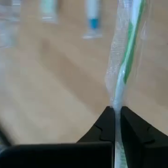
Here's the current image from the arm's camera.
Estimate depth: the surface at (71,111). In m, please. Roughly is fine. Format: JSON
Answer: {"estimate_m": 0.24}
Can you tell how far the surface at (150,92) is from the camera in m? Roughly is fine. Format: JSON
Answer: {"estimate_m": 0.15}
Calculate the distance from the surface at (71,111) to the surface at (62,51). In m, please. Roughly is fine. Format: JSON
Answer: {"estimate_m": 0.09}
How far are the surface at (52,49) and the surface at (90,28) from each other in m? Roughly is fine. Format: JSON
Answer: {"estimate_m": 0.08}
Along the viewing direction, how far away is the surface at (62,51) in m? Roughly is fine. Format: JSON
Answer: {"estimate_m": 0.23}
